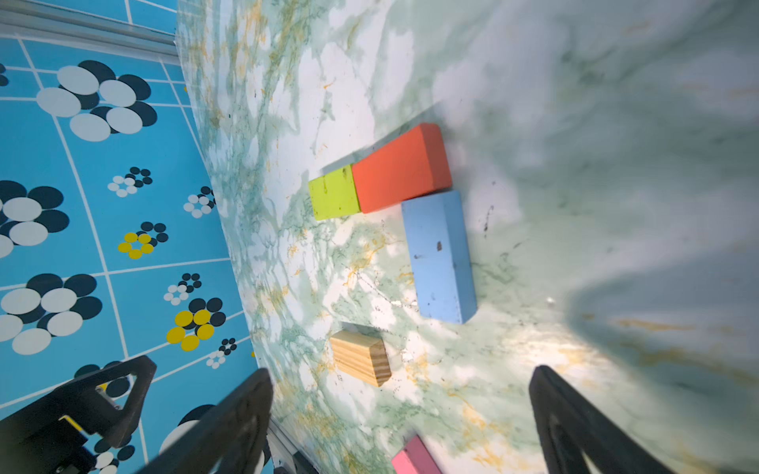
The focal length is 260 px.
Query: How wide is the blue block at (439,255), so I know how far to open the claw, in cm? Digits only.
Result: 3.0
Query: Camera distance of the blue block at (439,255), in cm? Digits only.
Result: 12.6
